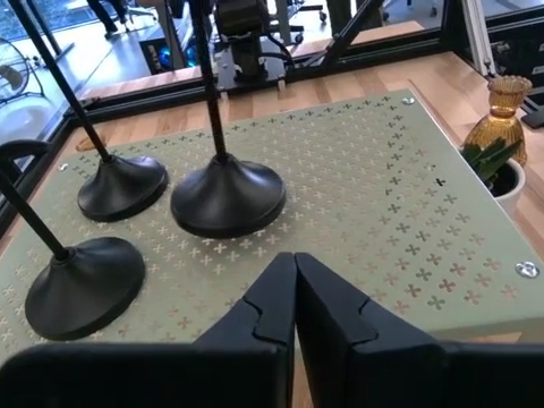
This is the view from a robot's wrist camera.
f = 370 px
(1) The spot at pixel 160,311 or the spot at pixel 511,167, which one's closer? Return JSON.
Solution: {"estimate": "spot at pixel 160,311"}
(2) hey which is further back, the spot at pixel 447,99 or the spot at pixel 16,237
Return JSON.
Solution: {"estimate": "spot at pixel 447,99"}
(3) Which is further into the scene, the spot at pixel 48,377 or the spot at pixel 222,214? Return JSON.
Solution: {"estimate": "spot at pixel 222,214"}
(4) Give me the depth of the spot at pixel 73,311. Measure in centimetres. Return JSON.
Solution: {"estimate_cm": 18.9}
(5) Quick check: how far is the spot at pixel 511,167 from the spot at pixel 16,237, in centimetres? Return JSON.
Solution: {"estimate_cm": 40.5}
